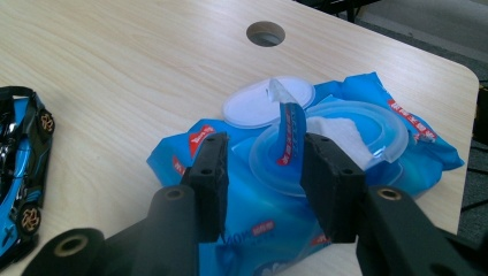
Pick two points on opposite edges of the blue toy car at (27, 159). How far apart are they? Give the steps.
Physical size ≈ 13.8 cm
Endpoints: (27, 87), (27, 253)
Apparent size = 253 − 87 = 166 px
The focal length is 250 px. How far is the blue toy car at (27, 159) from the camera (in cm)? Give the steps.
Depth = focal length × physical size ÷ apparent size = 250 × 13.8 ÷ 166 = 20.8 cm
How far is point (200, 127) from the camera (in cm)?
18.3
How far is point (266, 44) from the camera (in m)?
0.32
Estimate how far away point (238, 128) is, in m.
0.20
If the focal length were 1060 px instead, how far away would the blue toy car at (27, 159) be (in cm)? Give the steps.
Depth = focal length × physical size ÷ apparent size = 1060 × 13.8 ÷ 166 = 88.1 cm
